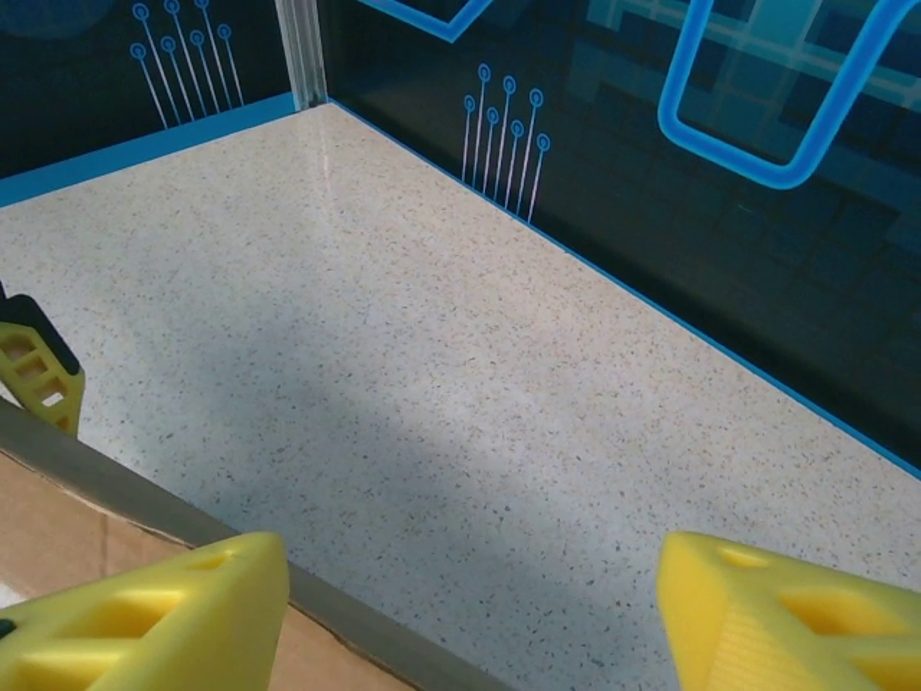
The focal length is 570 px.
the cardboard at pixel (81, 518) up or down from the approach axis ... down
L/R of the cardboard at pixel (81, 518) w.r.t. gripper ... left
